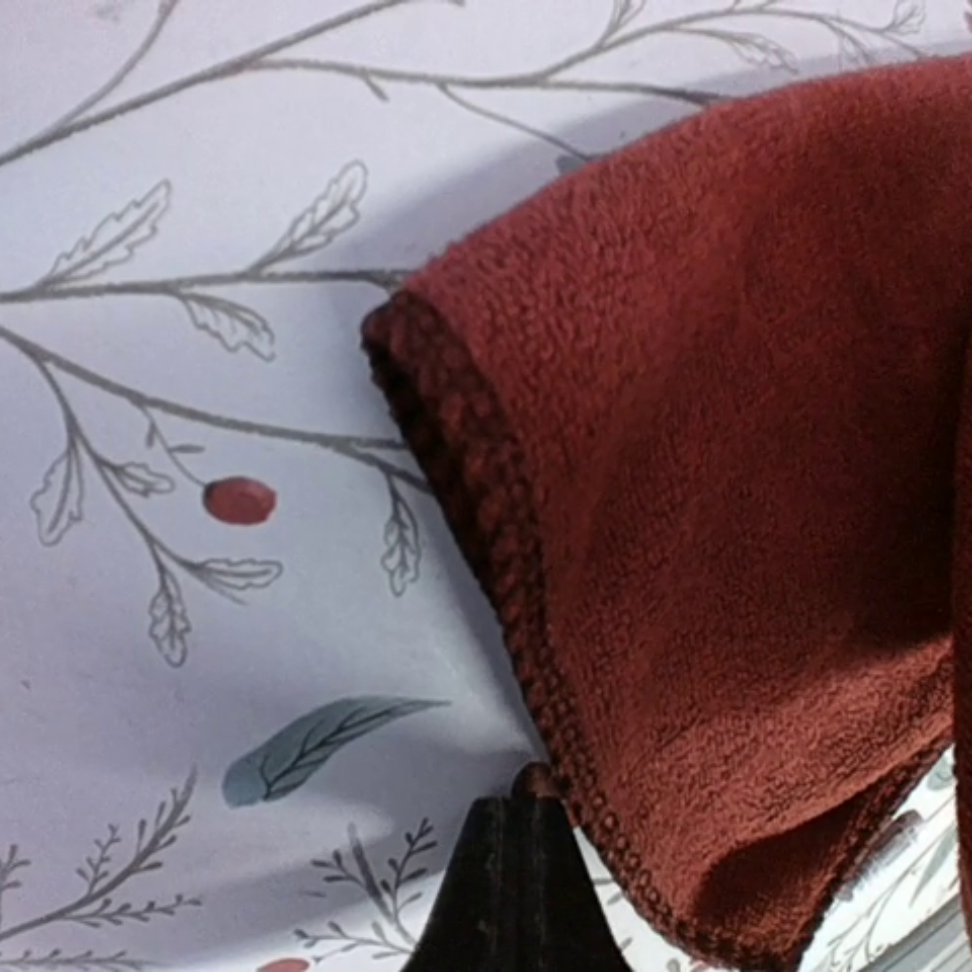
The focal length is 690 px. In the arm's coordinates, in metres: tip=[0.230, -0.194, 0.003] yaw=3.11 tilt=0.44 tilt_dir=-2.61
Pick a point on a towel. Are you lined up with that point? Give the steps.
Towel: pixel (784, 414)
Where the gripper would land: (511, 817)
Gap right in the picture ~ 0.037 m
Gap up in the picture ~ 0.059 m
Picture right, in the arm's axes = (cos(yaw), sin(yaw)) = (cos(3.11), sin(3.11)) = (-1.000, 0.032)
Picture up, in the arm's axes = (-sin(yaw), cos(yaw)) = (-0.032, -1.000)
Move = gap right * picture right + gap up * picture up = 0.037 * (-1.000, 0.032) + 0.059 * (-0.032, -1.000) = (-0.039, -0.058) m
Goal = tip + move = (0.230, -0.194) + (-0.039, -0.058) = (0.191, -0.252) m
Distance to move = sqrt((-0.039)**2 + (-0.058)**2) = 0.070 m
Lined up (within 0.02 m)? 0.070 >= 0.02, so no
